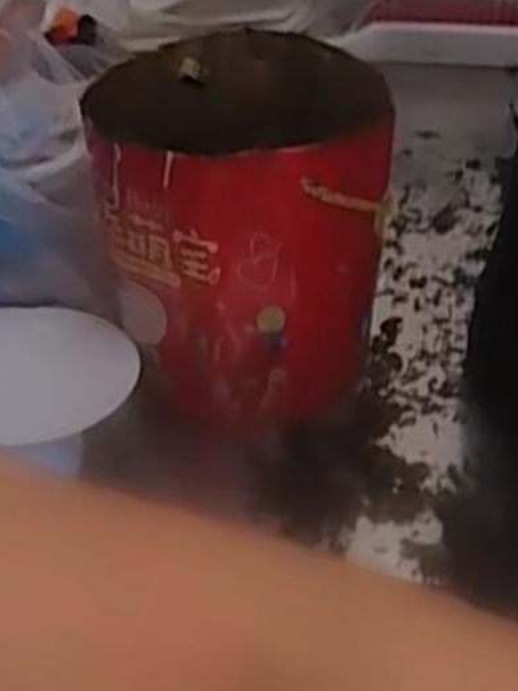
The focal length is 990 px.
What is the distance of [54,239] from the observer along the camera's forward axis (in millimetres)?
565

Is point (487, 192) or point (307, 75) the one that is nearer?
point (307, 75)

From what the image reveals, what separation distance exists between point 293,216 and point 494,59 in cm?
52.3

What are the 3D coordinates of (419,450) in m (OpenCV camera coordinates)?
(0.095, 0.062, 0.580)

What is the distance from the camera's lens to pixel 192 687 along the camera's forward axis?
212mm

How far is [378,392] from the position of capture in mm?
620

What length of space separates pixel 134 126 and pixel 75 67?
134mm

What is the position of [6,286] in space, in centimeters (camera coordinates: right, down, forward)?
(-16.4, -3.9, 64.0)

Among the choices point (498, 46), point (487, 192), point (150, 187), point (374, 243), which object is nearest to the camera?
point (150, 187)

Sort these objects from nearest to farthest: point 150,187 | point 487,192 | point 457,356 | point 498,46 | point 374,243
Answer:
point 150,187 < point 374,243 < point 457,356 < point 487,192 < point 498,46

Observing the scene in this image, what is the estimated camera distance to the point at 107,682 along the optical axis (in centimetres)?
21.0

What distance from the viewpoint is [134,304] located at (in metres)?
0.57

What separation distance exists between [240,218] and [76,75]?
0.19m

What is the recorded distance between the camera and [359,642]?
0.699 ft

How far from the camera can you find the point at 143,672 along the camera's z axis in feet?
0.69

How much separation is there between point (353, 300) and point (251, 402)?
8.5cm

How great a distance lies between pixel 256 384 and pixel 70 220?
0.469 ft

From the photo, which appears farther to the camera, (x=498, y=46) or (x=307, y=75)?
(x=498, y=46)

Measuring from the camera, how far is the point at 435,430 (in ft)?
1.95

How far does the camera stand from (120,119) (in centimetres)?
51.0

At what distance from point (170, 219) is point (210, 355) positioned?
0.09 meters

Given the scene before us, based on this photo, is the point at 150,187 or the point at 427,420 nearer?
the point at 150,187

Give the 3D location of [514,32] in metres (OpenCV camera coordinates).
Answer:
(0.241, -0.295, 0.930)
